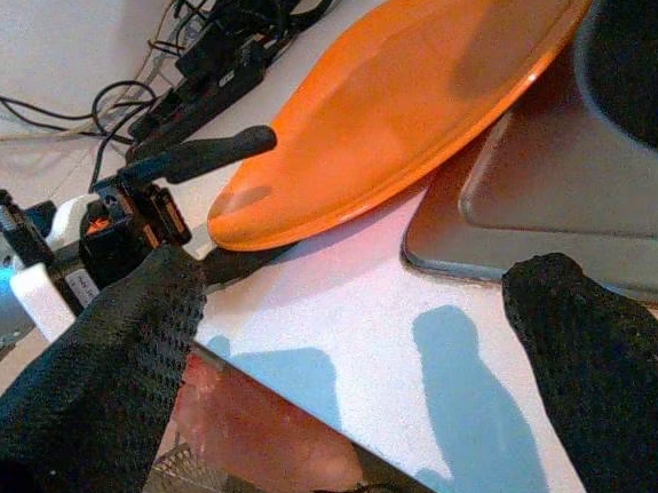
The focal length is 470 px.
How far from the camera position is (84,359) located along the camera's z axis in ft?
0.206

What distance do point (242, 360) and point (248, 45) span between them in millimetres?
431

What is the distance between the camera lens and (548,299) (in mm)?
85

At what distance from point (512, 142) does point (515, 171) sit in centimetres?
1.7

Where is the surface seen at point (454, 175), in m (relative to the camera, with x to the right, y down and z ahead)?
(0.054, -0.031, 0.198)

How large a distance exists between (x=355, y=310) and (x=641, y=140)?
12.3 centimetres

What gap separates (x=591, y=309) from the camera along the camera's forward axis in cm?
7.4

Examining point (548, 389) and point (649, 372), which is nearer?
point (649, 372)

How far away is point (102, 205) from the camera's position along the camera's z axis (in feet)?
0.779

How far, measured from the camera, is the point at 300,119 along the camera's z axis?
347 mm

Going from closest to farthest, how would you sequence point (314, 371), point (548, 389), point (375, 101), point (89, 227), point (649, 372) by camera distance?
point (649, 372)
point (548, 389)
point (314, 371)
point (89, 227)
point (375, 101)

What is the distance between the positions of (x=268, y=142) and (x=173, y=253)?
0.488 feet

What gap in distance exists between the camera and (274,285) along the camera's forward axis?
251 mm

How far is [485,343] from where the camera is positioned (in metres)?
0.148

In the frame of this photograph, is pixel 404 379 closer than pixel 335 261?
Yes

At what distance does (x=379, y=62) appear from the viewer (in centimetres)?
31.8

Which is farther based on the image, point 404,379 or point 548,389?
point 404,379

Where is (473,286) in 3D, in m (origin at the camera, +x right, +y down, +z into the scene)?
(0.051, 0.014, 0.163)

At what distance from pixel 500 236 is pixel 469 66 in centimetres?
11.5

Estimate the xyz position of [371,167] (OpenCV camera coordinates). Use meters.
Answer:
(0.022, -0.042, 0.241)

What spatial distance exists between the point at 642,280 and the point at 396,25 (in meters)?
0.263

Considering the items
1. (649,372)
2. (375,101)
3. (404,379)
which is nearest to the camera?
(649,372)

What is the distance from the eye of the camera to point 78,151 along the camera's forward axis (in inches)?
27.01
